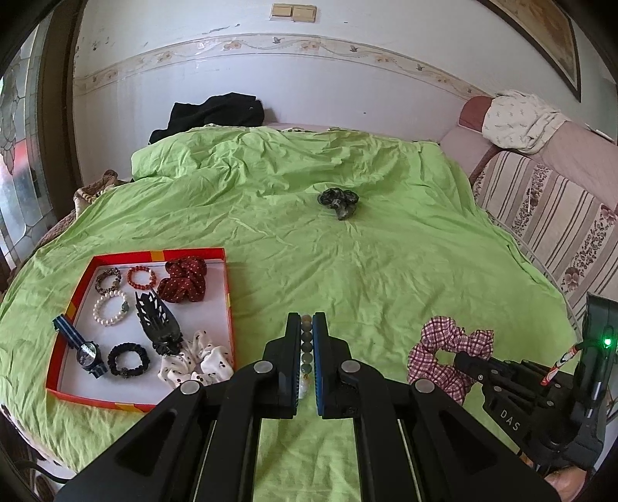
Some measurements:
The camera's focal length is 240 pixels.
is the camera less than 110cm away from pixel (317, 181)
yes
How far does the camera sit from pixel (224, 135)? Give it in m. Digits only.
0.625
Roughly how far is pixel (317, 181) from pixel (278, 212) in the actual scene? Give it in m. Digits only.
0.169
